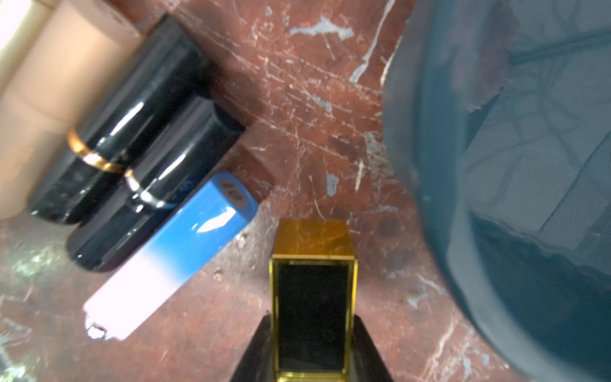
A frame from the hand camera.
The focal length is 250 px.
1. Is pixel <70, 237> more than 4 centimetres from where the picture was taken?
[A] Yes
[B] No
[A]
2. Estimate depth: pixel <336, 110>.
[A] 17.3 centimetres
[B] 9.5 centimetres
[B]
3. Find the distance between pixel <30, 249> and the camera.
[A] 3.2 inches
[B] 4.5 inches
[B]
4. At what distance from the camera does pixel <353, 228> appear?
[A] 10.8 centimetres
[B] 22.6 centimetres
[A]
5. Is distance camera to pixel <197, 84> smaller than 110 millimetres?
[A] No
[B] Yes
[B]
